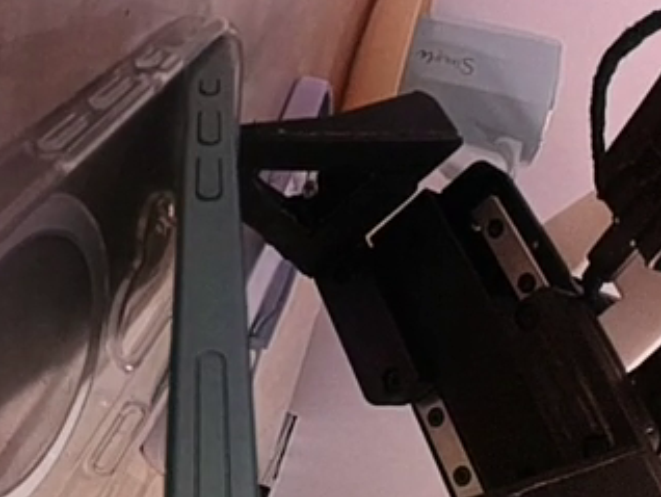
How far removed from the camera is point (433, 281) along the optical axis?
0.219 metres

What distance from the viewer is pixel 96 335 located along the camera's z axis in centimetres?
14.3

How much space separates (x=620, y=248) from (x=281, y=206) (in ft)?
0.317

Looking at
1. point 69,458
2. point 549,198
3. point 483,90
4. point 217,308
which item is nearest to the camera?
point 217,308

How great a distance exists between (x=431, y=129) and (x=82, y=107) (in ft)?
0.381

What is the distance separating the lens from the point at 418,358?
0.215 meters

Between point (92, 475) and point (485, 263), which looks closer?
point (92, 475)

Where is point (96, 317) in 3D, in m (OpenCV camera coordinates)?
(-0.046, 0.014, 0.140)

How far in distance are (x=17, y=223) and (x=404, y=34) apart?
292 millimetres

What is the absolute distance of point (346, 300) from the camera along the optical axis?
231mm

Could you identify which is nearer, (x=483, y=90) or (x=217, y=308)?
(x=217, y=308)

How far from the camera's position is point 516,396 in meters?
0.195

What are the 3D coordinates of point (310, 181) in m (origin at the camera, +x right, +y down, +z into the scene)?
(-0.006, -0.021, 0.227)

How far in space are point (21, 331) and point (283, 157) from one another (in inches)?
3.54

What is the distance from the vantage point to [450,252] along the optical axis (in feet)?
0.712

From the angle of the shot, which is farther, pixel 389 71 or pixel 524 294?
pixel 389 71

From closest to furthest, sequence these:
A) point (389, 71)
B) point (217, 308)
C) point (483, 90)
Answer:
point (217, 308) < point (389, 71) < point (483, 90)

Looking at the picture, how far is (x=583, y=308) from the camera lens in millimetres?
197

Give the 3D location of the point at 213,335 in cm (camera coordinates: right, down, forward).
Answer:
(-1.5, 1.1, 9.1)

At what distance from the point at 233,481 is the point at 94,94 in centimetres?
6.9

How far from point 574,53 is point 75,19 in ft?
1.924

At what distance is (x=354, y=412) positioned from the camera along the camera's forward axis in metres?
0.725

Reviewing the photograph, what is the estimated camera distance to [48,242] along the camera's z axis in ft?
0.366
